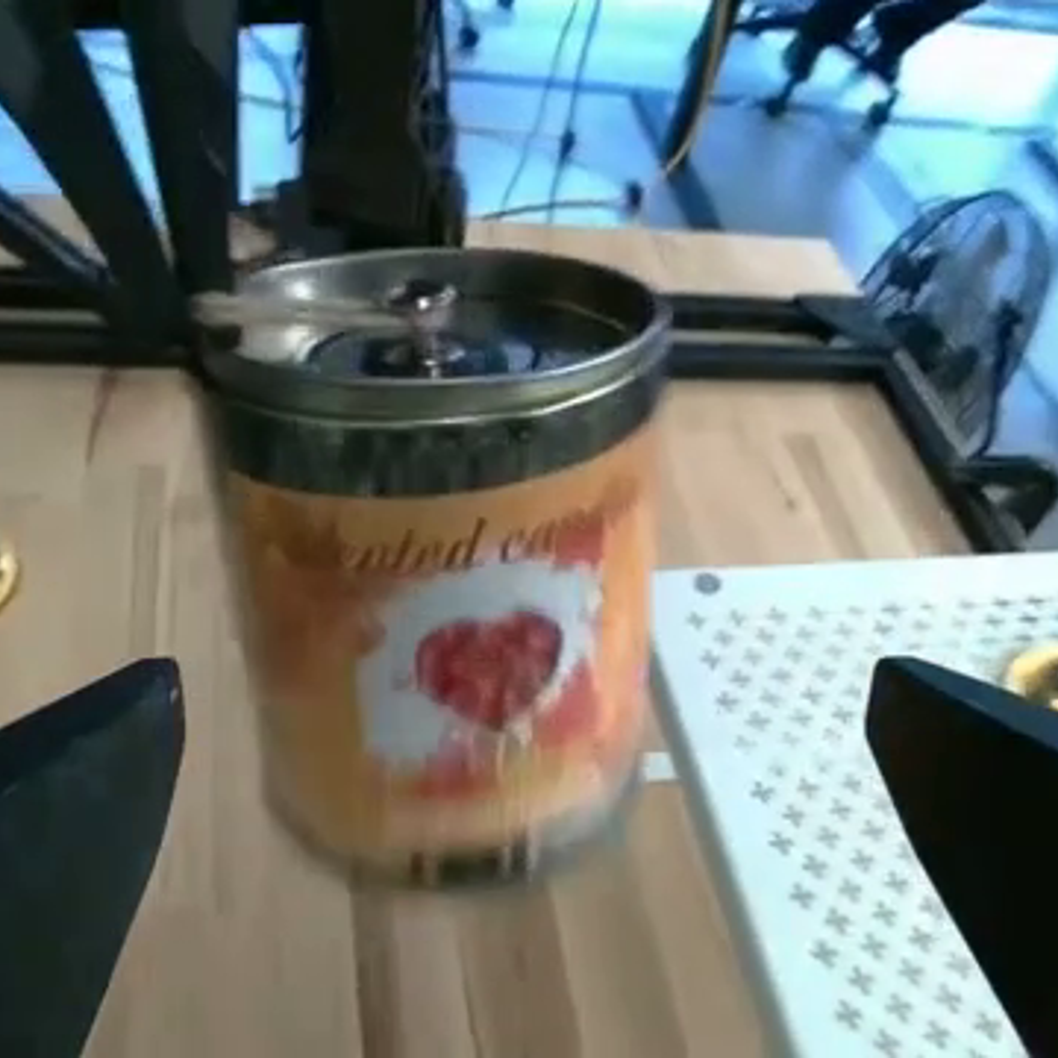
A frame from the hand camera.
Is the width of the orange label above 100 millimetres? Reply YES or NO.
NO.
